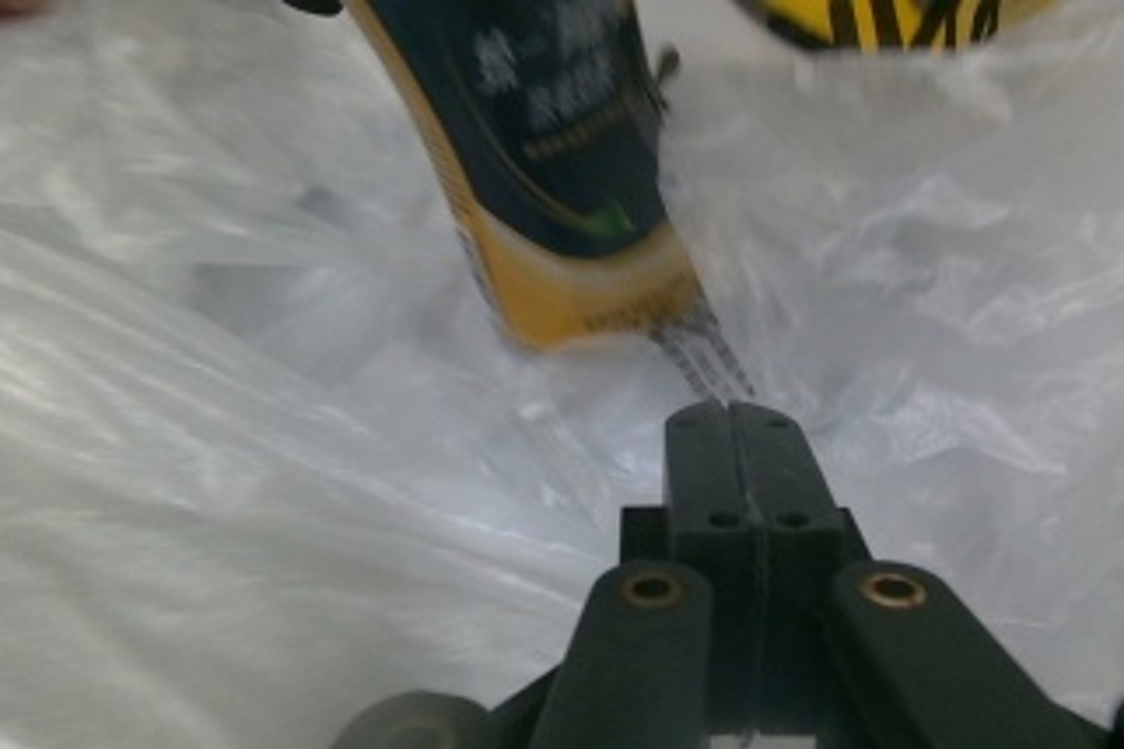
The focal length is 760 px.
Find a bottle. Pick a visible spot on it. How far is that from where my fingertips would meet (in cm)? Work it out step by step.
Where the fingertips would meet: at (716, 478), depth ≈ 11.2 cm
Bottle: at (547, 159), depth ≈ 14.6 cm
Ahead = object depth - fingertip depth = 14.6 - 11.2 = 3.4 cm
Right of the fingertips ≈ -3.0 cm
Down from the fingertips ≈ -5.9 cm
Distance = √(ahead² + right² + down²) = √(3.4² + (-3.0)² + (-5.9)²) = 7.4 cm
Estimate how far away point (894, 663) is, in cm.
6.1
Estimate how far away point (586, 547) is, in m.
0.167
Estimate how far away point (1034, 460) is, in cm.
16.5
